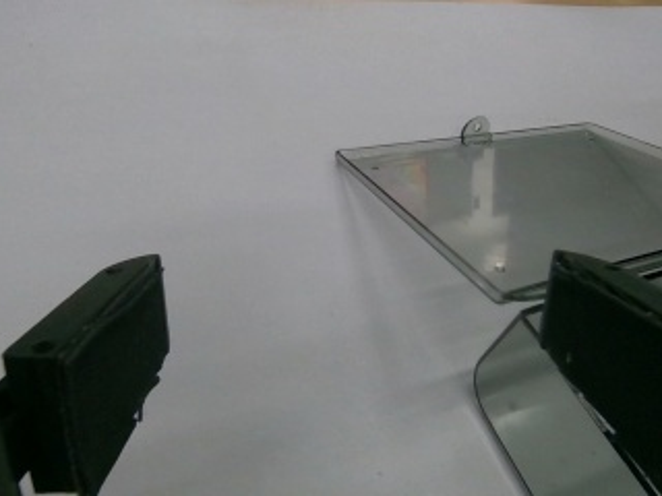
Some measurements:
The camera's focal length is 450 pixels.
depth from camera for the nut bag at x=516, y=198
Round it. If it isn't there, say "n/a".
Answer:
n/a
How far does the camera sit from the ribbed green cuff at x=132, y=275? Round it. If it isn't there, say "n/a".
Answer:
n/a
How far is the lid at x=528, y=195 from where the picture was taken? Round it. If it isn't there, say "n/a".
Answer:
24 centimetres.
